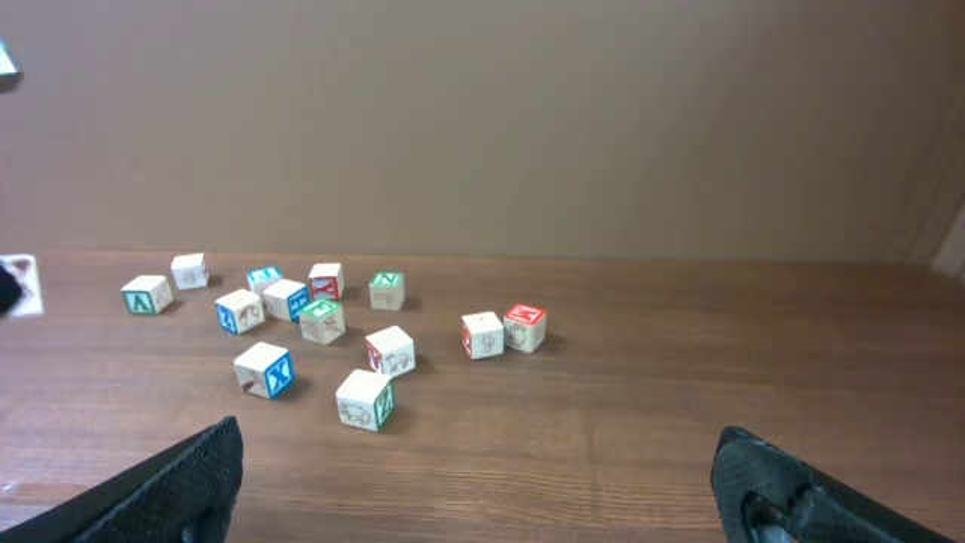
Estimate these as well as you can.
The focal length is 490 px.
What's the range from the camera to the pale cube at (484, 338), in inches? 16.7
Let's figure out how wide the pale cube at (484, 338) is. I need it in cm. 3.4
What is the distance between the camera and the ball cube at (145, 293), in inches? 19.3
